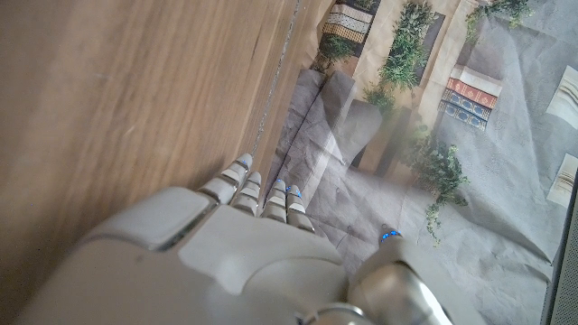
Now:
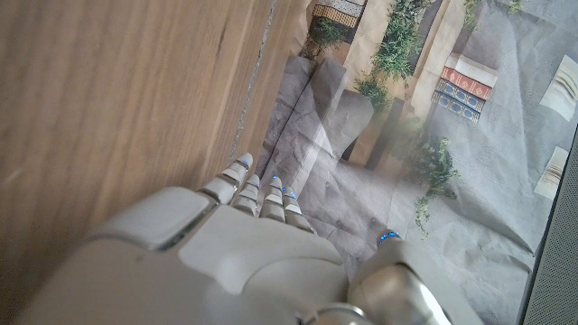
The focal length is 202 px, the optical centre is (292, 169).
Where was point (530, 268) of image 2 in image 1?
[549, 278]
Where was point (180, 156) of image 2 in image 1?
[219, 145]
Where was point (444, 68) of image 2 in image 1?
[450, 78]
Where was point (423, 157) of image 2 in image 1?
[432, 163]
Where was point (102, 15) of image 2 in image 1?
[190, 17]
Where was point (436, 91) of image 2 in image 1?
[442, 100]
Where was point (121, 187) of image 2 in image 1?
[181, 160]
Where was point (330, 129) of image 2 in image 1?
[339, 137]
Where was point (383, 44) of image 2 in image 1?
[390, 58]
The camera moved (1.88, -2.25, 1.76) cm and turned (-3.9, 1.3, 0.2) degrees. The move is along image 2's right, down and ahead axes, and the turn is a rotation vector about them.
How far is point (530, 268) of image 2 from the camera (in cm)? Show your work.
In image 1: (549, 278)
Lens distortion: small, but non-square pixels can throw off triangulation
Estimated depth ≈ 54.9 cm
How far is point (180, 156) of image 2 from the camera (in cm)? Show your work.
In image 1: (219, 145)
Lens distortion: small
Without the rotation = (219, 145) rotated by (3.9, -1.3, -0.2) degrees = (213, 131)
Parallax in x = 213 − 180 = 33 px
Pixels from centre = 213 − 292 = -79 px
Depth = (focal length × move right − pixels from centre × move ahead) ÷ parallax = (202 × 1.88 − (-79) × 1.76) ÷ 33 = (379.76 − (-139.04)) ÷ 33 = 518.8 ÷ 33 = 15.7 cm
